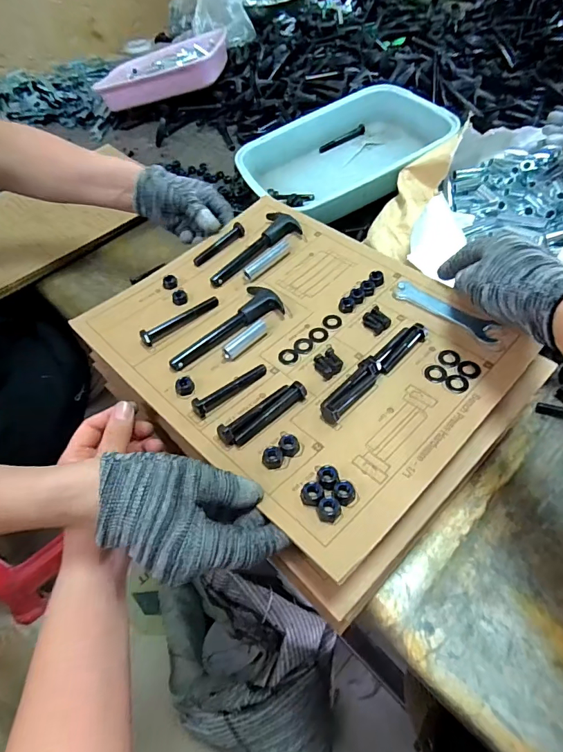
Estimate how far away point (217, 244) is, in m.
0.511
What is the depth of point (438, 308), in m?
0.419
